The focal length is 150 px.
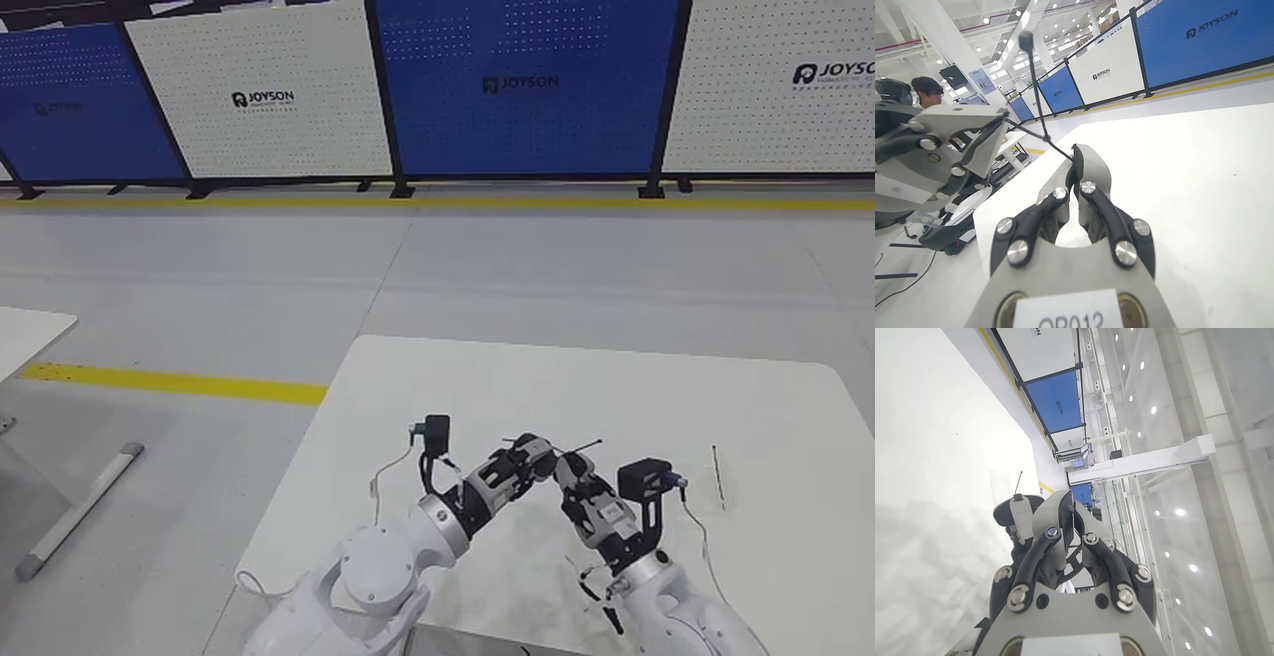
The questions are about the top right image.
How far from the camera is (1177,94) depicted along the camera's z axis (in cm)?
186.9

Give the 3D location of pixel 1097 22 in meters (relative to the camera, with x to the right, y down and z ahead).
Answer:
(0.664, -4.593, 4.741)

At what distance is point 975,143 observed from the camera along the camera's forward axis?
0.09 m

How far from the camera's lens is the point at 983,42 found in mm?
4485

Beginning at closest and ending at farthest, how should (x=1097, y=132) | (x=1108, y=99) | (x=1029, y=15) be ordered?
(x=1097, y=132) < (x=1108, y=99) < (x=1029, y=15)

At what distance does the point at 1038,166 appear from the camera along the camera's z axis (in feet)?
1.75

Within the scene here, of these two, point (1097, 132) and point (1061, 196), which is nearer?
point (1061, 196)

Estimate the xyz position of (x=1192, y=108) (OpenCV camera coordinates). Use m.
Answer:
(1.226, -0.511, 1.491)

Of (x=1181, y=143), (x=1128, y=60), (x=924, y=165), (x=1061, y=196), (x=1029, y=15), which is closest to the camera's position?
(x=1061, y=196)

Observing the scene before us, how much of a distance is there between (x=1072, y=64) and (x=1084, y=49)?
35.0 cm

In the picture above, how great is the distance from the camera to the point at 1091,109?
10.253ft

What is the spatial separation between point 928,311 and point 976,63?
370.3cm

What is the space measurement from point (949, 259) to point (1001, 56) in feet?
20.00

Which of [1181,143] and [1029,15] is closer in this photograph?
[1181,143]

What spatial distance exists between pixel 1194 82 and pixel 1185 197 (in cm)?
241.3

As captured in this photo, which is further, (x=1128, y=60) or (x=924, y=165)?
(x=1128, y=60)

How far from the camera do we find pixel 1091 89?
2927 millimetres

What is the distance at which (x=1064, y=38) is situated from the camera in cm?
493.4

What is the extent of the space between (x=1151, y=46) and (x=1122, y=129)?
2.15m

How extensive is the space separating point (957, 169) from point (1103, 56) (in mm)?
2867

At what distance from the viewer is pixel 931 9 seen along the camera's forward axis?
223.4cm

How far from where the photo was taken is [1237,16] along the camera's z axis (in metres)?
1.32

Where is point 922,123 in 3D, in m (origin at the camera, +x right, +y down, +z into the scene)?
(-0.098, -0.021, 0.086)
